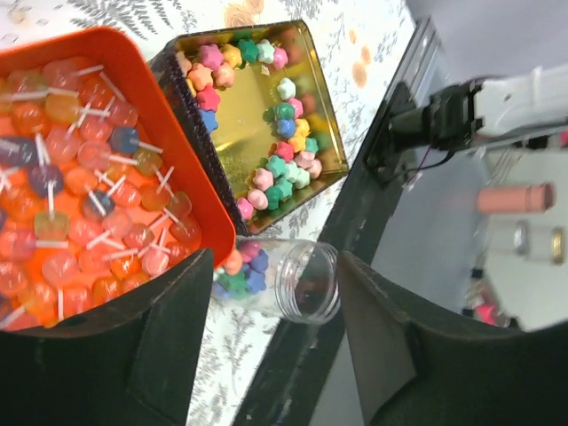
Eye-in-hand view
Given the spot at pixel (497, 109) and the spot at pixel (105, 44), return the one farther from the camera. Answer in a sentence.
Between the spot at pixel (105, 44) and the spot at pixel (497, 109), the one that lies farther from the camera is the spot at pixel (497, 109).

Given the spot at pixel (493, 299) and the spot at pixel (416, 81), return the one farther from the camera. Answer in a sentence.
Between the spot at pixel (416, 81) and the spot at pixel (493, 299), the one that lies farther from the camera is the spot at pixel (493, 299).

Given the spot at pixel (201, 225) and the spot at pixel (43, 213), return the one farther from the camera. Answer in a sentence.
Between the spot at pixel (43, 213) and the spot at pixel (201, 225), the one that lies farther from the camera is the spot at pixel (201, 225).

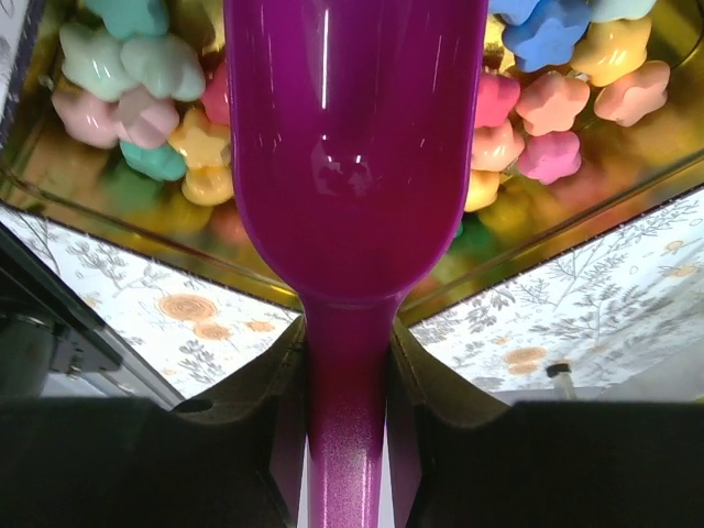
Given the spot at pixel (457, 47) and the spot at pixel (611, 350), return the one farther from the camera. Answer in a sentence.
Between the spot at pixel (611, 350) and the spot at pixel (457, 47), the one that lies farther from the camera is the spot at pixel (611, 350).

Given the spot at pixel (166, 182) and the spot at pixel (257, 184), return the one farther from the camera. Answer in a sentence.
Between the spot at pixel (257, 184) and the spot at pixel (166, 182), the one that lies farther from the camera is the spot at pixel (166, 182).

Given the spot at pixel (669, 239) and the spot at pixel (303, 218), return the one farther from the camera. Answer in a sentence.
Between the spot at pixel (303, 218) and the spot at pixel (669, 239), the one that lies farther from the camera is the spot at pixel (669, 239).

